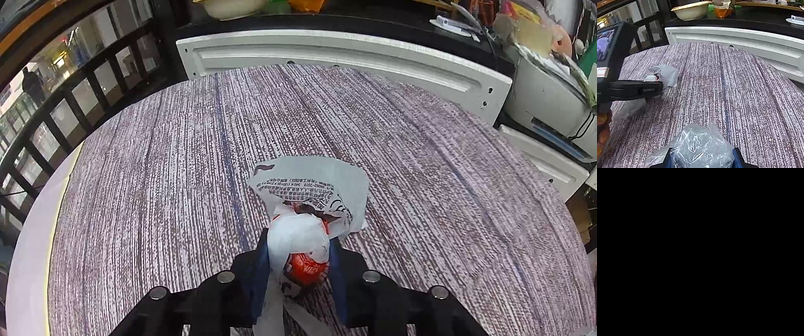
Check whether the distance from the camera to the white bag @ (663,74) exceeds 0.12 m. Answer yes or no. yes
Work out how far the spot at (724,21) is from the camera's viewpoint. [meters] 0.563
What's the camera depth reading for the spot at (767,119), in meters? 0.191
